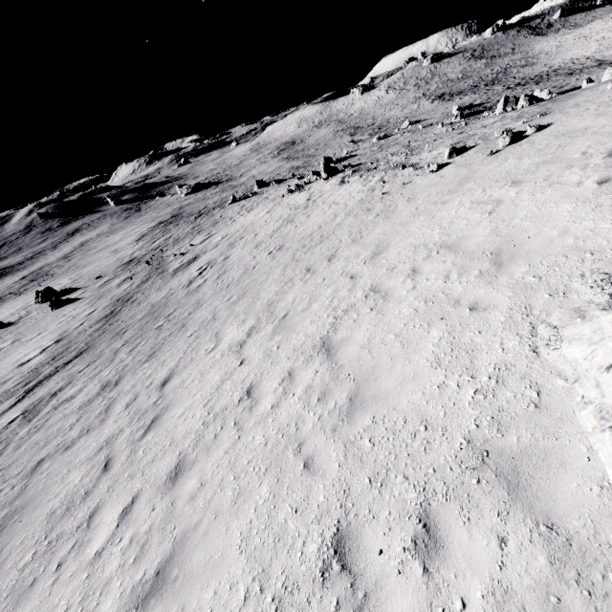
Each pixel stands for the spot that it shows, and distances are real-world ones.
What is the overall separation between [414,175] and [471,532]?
608 inches

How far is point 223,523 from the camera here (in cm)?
503

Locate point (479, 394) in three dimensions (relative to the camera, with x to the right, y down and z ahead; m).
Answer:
(2.57, 1.31, 4.52)

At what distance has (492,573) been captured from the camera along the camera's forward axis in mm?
3061

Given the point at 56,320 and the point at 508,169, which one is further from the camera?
the point at 56,320

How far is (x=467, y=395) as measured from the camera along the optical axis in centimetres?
462

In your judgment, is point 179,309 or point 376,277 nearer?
point 376,277

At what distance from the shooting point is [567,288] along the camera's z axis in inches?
198

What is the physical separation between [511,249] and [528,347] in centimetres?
288

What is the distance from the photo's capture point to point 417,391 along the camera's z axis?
5.15 meters

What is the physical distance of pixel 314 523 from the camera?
4316mm

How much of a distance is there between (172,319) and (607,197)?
14.8 m

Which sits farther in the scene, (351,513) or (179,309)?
(179,309)

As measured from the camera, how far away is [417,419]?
4766 millimetres

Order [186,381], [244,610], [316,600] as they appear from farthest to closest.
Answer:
[186,381], [244,610], [316,600]

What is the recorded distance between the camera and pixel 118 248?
41812 mm

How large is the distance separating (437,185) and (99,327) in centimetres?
1852

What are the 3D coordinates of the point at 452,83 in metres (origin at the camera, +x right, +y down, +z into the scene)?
(34.48, -52.22, 71.88)

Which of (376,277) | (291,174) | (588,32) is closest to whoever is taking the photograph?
(376,277)

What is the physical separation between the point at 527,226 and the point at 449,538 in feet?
21.4

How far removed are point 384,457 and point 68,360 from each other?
1631 centimetres

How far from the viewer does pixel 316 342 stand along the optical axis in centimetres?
771

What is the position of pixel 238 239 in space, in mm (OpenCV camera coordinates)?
(-4788, -4720, 21734)
